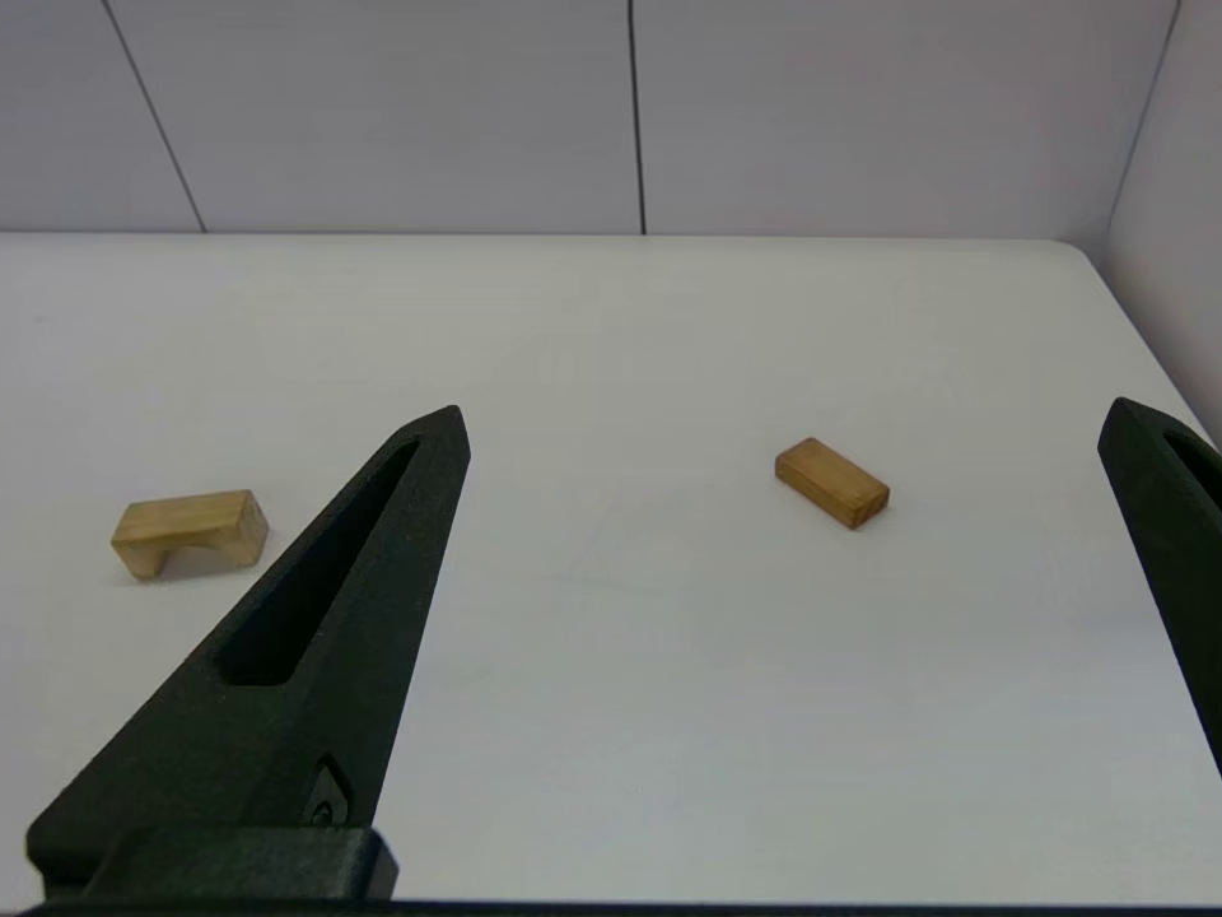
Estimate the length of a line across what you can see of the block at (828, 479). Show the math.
Actual size: about 6.1 cm
Edge pixels: (786, 450), (876, 513)
Size in pixels = sqrt((876 - 786)^2 + (513 - 450)^2) = 110 px
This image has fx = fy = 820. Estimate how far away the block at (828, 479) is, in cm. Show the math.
Distance from the camera = focal length * actual size / size in pixels = 820 * 6.1 / 110 = 45.5 cm
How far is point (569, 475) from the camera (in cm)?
46.3
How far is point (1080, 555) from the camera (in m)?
0.41
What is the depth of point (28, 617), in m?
0.39
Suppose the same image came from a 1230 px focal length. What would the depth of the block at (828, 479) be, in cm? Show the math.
Distance from the camera = focal length * actual size / size in pixels = 1230 * 6.1 / 110 = 68.2 cm
